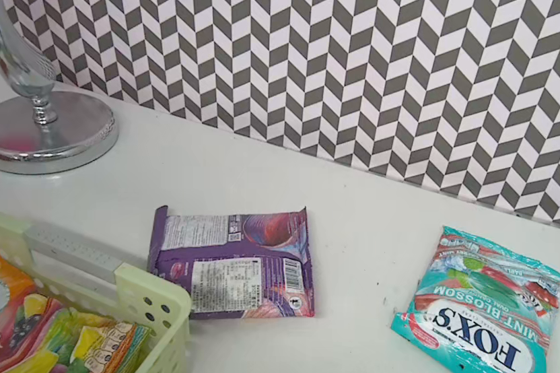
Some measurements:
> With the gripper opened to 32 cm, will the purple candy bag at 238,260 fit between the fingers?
yes
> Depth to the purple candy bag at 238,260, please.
roughly 0.432 m
